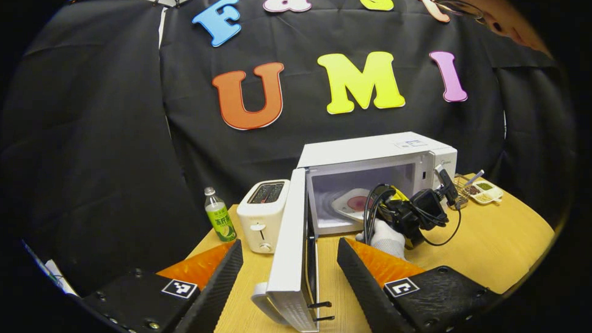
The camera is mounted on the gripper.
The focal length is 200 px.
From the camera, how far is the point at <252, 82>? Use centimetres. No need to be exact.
approx. 73 centimetres
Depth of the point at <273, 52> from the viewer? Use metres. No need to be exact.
approx. 0.70 metres
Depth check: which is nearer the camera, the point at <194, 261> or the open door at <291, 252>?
the point at <194, 261>
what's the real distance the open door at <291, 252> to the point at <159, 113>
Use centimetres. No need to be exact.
approx. 83 centimetres
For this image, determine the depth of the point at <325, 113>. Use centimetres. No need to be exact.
approx. 77 centimetres
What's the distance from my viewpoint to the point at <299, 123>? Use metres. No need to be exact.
approx. 0.78 metres
